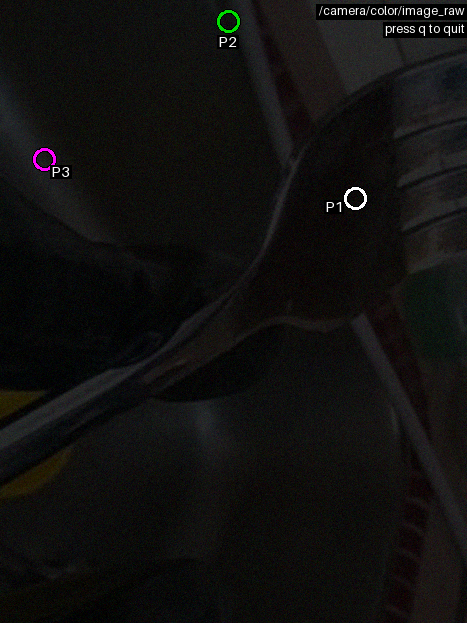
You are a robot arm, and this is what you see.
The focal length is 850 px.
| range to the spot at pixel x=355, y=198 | 107 mm |
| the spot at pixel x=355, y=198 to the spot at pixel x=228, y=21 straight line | 328 mm |
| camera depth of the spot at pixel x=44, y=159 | 470 mm |
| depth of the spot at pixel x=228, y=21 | 412 mm |
